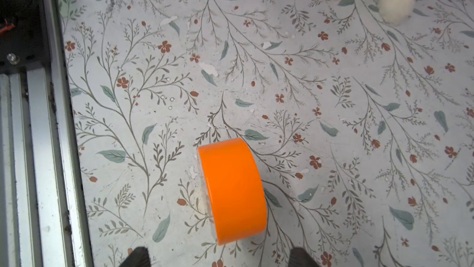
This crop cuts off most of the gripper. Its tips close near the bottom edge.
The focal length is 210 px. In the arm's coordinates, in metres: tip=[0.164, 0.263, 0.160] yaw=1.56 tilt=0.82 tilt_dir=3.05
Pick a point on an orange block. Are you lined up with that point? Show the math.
Orange block: pixel (228, 164)
Where the gripper would land if it went straight down: (208, 239)
Gap right in the picture ≈ 0.007 m
Gap up in the picture ≈ 0.046 m
Picture right, in the arm's axes = (cos(yaw), sin(yaw)) = (cos(1.56), sin(1.56)) = (0.011, 1.000)
Picture up, in the arm's axes = (-sin(yaw), cos(yaw)) = (-1.000, 0.011)
Move = gap right × picture right + gap up × picture up = 0.007 × (0.011, 1.000) + 0.046 × (-1.000, 0.011) = (-0.046, 0.008) m
New position = tip + move = (0.164, 0.263) + (-0.046, 0.008) = (0.118, 0.271) m
Length of the move = √((-0.046)² + 0.008²) = 0.047 m
Lined up (within 0.02 m)? 0.047 ≥ 0.02, so no
